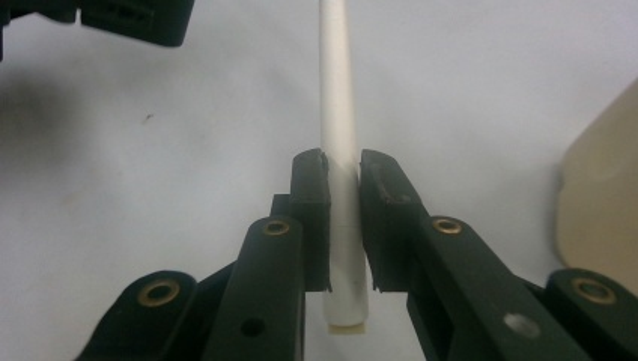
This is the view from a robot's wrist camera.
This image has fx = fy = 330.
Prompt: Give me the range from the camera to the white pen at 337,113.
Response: 109 millimeters

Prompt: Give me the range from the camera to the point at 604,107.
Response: 193 millimeters

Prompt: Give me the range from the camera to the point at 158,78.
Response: 206 millimeters

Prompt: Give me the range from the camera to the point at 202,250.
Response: 146 millimeters

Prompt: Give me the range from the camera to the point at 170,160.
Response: 173 millimeters

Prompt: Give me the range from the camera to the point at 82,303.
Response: 134 millimeters

